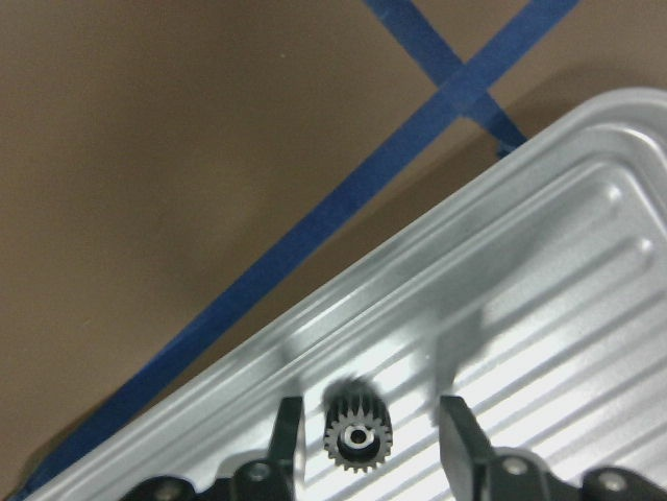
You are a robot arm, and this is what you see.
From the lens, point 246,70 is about 14.4 centimeters away.
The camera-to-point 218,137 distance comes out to 14.8 centimeters.
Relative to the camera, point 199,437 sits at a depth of 16.5 centimeters.
